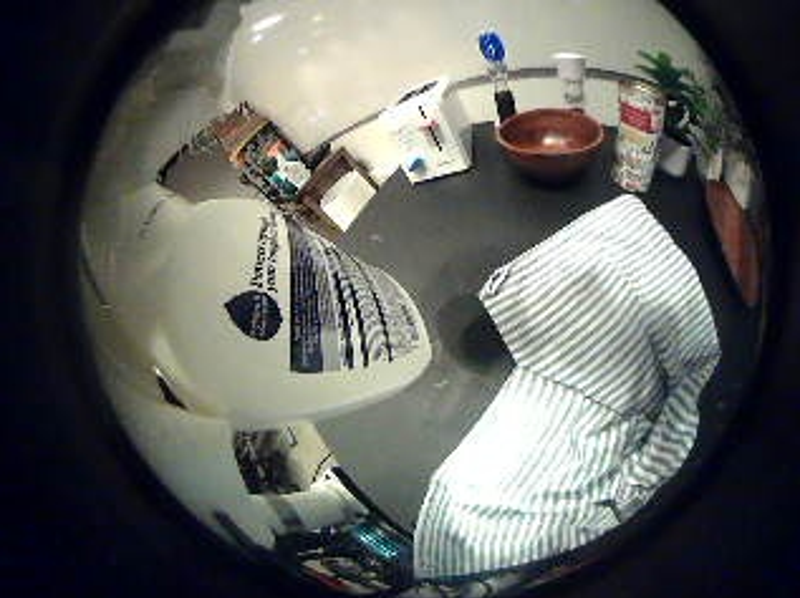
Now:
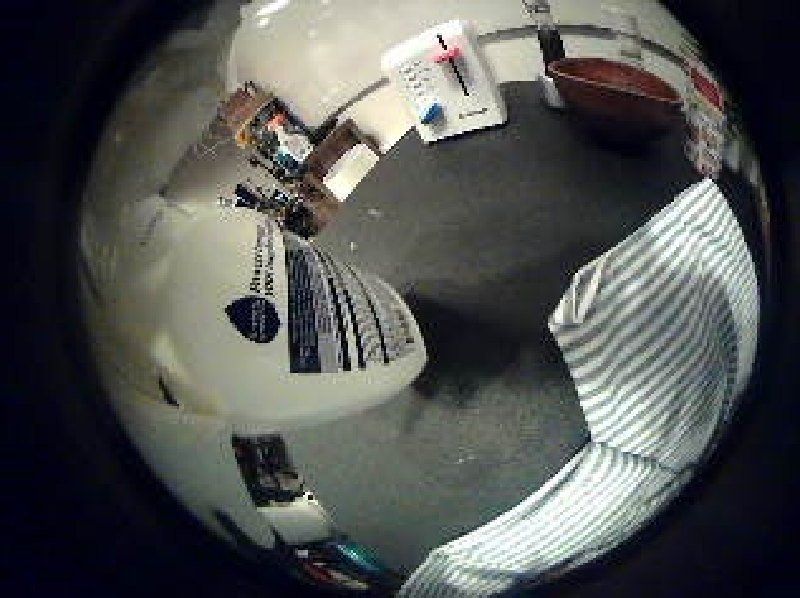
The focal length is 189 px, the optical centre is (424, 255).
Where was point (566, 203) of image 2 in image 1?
[500, 229]
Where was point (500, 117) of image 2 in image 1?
[465, 164]
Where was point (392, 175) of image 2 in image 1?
[388, 208]
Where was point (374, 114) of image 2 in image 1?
[366, 144]
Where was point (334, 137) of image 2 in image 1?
[330, 164]
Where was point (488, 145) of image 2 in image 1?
[458, 185]
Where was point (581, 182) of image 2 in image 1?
[513, 215]
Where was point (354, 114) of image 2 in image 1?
[347, 144]
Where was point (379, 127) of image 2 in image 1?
[370, 155]
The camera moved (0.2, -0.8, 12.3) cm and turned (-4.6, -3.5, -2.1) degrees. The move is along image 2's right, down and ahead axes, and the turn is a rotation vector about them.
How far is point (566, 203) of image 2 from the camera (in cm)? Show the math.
Match in image 1: (500, 229)
Lens distortion: too large to triangulate
Estimated depth ≈ 15.5 cm
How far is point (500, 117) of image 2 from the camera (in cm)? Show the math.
Match in image 1: (465, 164)
Lens distortion: too large to triangulate
Estimated depth ≈ 24.8 cm
